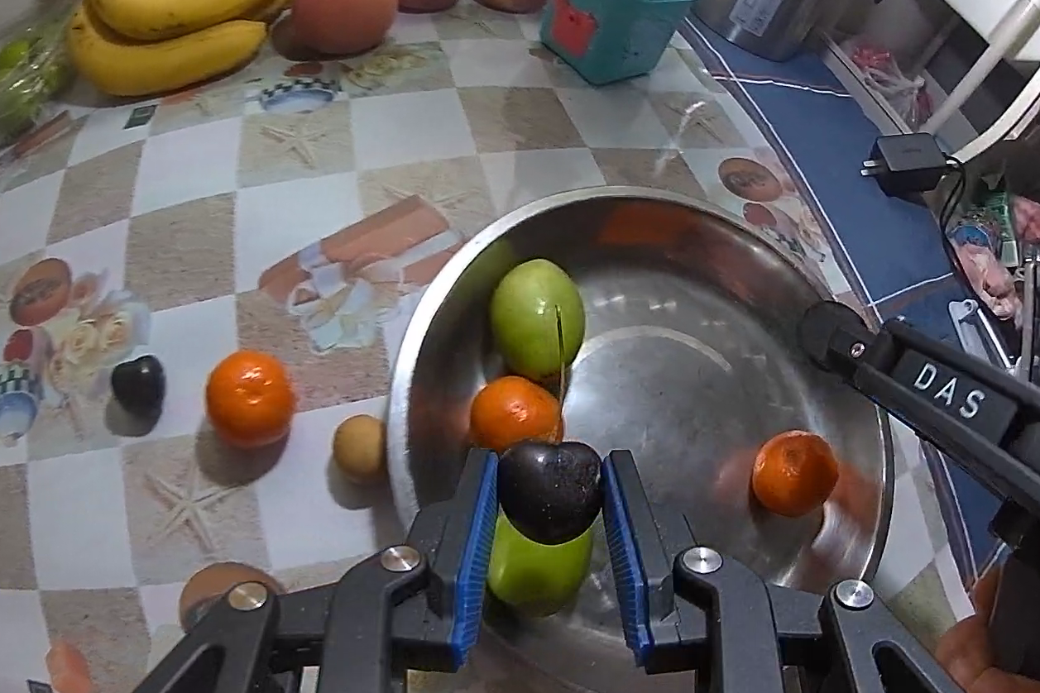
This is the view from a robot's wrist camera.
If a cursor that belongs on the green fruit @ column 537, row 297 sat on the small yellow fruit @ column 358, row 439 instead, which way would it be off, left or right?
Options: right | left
left
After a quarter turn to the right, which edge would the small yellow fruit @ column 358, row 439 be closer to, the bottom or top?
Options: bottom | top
top
